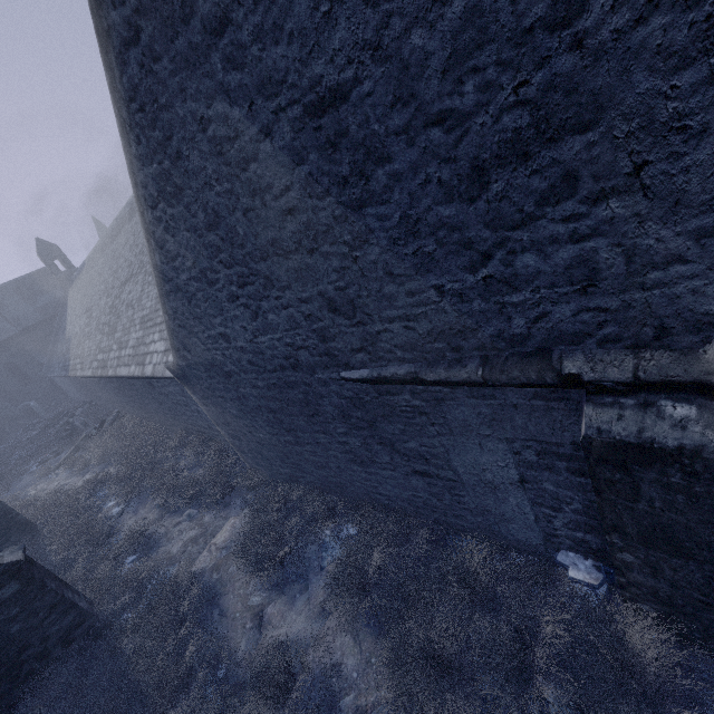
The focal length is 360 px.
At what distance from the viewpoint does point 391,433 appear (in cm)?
427

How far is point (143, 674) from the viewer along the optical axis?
4883 mm

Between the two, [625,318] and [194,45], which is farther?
[194,45]

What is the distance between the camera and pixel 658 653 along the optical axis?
2896 mm

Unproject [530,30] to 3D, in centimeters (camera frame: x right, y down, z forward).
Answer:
(80, -151, 165)

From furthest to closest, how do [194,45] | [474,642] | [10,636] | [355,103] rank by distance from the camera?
[10,636], [474,642], [194,45], [355,103]

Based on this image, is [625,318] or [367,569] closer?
[625,318]

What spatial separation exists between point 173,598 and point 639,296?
7.70m

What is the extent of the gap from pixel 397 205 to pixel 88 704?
749 centimetres

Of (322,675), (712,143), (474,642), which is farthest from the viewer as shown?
(322,675)

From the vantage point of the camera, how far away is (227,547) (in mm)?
6789

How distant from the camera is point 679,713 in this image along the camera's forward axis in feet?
8.80

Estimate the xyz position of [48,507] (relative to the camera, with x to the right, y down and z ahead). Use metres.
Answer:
(-9.97, 4.85, 11.54)

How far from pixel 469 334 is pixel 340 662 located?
4.15 m

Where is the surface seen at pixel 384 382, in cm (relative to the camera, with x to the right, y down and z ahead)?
(29, 26, 372)

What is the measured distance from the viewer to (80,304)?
949 inches

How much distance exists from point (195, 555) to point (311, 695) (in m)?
3.95

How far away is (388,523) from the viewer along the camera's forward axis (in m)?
5.14

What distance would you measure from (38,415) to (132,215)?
22647 millimetres

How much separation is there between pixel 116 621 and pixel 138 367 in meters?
6.38

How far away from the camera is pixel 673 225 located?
174 centimetres

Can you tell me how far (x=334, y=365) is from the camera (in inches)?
160

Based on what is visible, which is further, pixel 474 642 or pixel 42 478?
pixel 42 478
